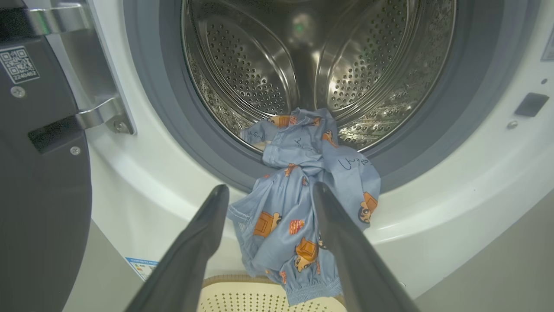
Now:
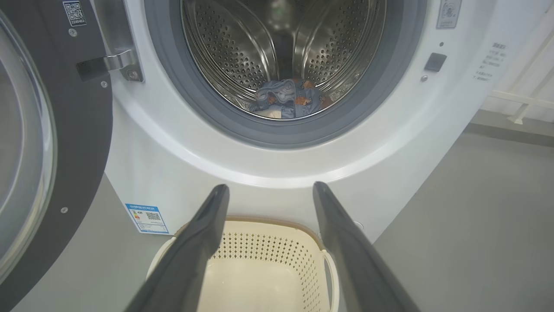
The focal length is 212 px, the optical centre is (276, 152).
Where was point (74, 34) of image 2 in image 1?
[21, 93]
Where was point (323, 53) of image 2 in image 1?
[352, 72]
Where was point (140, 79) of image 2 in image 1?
[130, 131]
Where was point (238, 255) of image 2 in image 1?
out of view
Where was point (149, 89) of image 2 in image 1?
[142, 141]
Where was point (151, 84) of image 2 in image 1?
[144, 135]
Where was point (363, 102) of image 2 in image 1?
[424, 154]
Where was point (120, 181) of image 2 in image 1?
[117, 236]
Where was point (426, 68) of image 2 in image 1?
[516, 112]
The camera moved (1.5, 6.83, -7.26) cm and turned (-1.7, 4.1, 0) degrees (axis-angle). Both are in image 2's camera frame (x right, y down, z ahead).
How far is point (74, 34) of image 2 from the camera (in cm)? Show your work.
Match in image 1: (21, 93)
Lens distortion: too large to triangulate
Depth ~ 18.4 cm
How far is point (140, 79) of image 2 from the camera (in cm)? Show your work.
Match in image 1: (130, 131)
Lens distortion: small
With the camera's turn undone = (130, 131) rotated by (1.7, -4.1, 0) degrees = (106, 123)
Parallax in y = 123 - 79 = 44 px
Pixels from centre = 123 - 152 = -29 px
Depth = (focal length * move down - pixels from centre * move ahead) / parallax = (212 * 6.83 - (-29) * (-7.26)) / 44 = (1447.96 - 210.54) / 44 = 1237.42 / 44 = 28.1 cm
